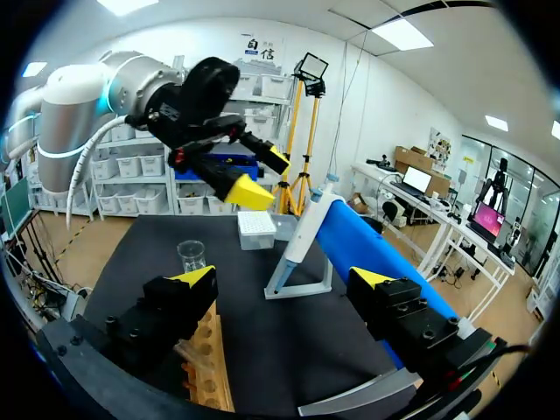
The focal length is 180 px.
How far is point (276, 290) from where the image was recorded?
31.5 cm

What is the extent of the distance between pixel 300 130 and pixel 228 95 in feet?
7.343

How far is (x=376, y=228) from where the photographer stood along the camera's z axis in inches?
64.31

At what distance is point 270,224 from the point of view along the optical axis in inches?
22.32

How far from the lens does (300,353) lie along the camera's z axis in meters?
0.263

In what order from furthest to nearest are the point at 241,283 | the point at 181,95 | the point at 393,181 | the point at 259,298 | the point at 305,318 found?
the point at 393,181, the point at 241,283, the point at 259,298, the point at 305,318, the point at 181,95

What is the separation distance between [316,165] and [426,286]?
2.525 meters

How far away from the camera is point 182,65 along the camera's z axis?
118.0 cm

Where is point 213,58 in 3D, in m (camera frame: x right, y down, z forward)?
(-0.071, -0.148, 0.132)

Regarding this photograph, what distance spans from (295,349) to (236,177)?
1.081ft

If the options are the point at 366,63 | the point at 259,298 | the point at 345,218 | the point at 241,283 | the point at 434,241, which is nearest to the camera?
the point at 345,218

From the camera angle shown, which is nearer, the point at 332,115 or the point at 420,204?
the point at 420,204

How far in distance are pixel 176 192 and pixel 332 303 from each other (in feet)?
6.141

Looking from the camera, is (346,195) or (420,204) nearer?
(420,204)

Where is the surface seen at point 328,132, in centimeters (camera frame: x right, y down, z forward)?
(61.4, -99.8, 236.3)

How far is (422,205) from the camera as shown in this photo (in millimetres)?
1307

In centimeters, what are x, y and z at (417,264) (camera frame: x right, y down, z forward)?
(157.6, 70.4, 167.3)

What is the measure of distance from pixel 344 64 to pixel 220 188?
282.2 centimetres

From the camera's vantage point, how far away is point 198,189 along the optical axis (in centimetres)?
203.4

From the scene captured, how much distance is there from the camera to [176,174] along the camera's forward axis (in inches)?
63.16

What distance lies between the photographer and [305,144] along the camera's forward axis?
7.651 ft

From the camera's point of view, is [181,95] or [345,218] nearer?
[181,95]

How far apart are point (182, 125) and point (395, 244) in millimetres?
2513
